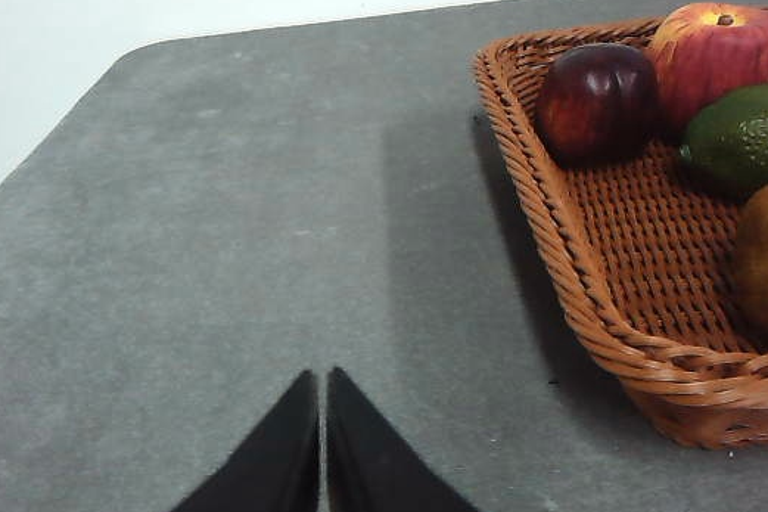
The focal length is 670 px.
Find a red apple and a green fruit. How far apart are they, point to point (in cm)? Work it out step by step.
Red apple: pixel (596, 105), depth: about 34.1 cm
Green fruit: pixel (733, 142), depth: about 30.7 cm
Difference across the image: about 5.4 cm
Depth difference = 34.1 - 30.7 = 3.4 cm
Total distance = sqrt(difference across the image^2 + depth difference^2) = sqrt(5.4^2 + 3.4^2) = 6.4 cm
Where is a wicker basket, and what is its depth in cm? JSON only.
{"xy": [634, 245], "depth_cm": 31.1}
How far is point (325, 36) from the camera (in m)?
0.678
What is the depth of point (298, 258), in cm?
35.6
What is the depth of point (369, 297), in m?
0.323
